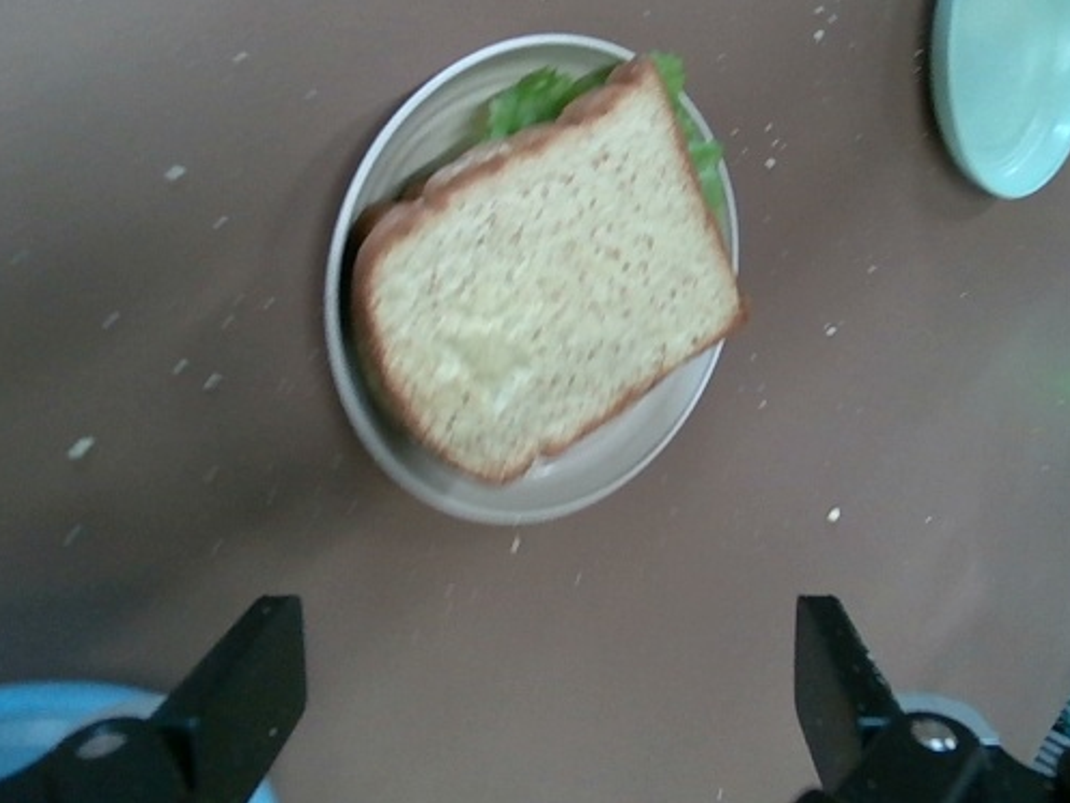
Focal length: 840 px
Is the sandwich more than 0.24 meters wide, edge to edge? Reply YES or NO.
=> NO
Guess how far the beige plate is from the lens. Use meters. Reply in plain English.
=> About 0.305 meters.
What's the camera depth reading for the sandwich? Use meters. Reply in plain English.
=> 0.289 meters from the camera.
